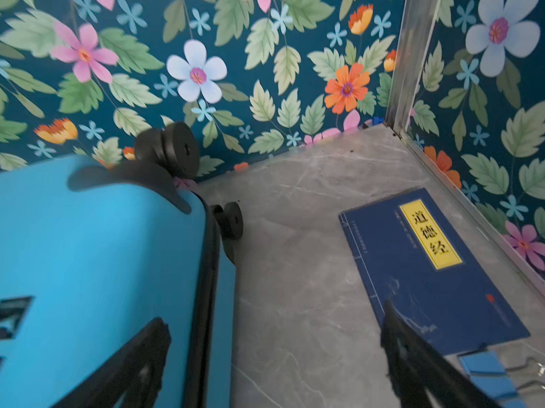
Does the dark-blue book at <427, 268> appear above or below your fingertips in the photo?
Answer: above
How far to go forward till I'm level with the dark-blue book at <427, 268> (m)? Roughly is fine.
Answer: 0.15 m
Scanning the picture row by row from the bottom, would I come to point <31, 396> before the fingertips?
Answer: yes
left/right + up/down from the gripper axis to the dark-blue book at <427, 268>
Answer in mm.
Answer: right: 190 mm, then down: 110 mm
